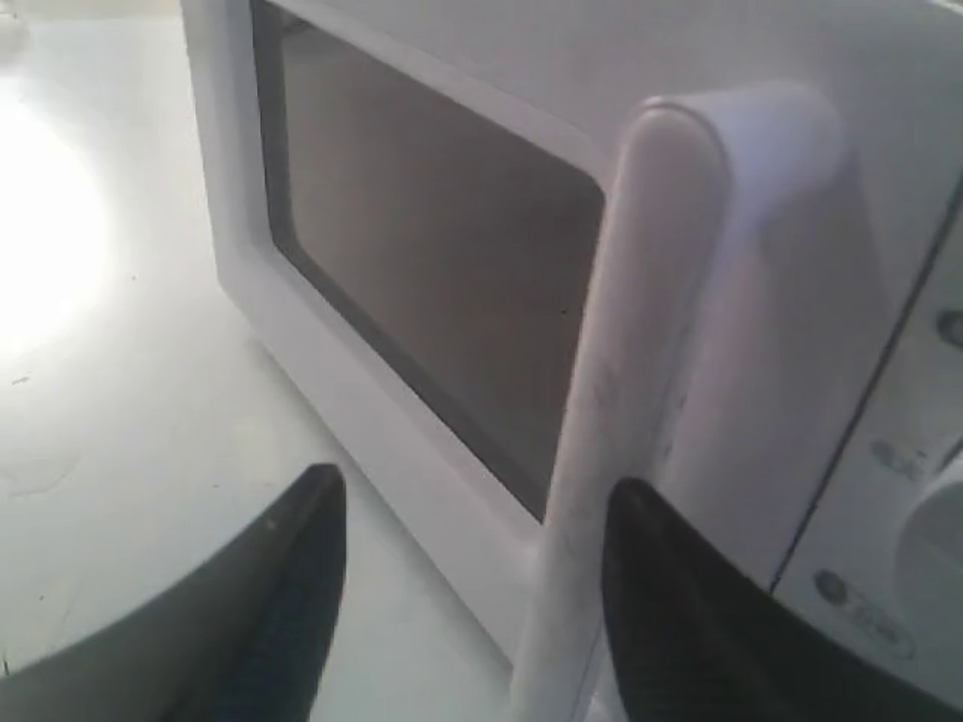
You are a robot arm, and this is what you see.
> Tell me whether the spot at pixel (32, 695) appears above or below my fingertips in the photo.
The spot at pixel (32, 695) appears below the fingertips in the photo.
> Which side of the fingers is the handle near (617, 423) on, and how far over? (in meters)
0.024 m right or so.
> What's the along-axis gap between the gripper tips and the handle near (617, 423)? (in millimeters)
11 mm or so.
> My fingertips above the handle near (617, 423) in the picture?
No.
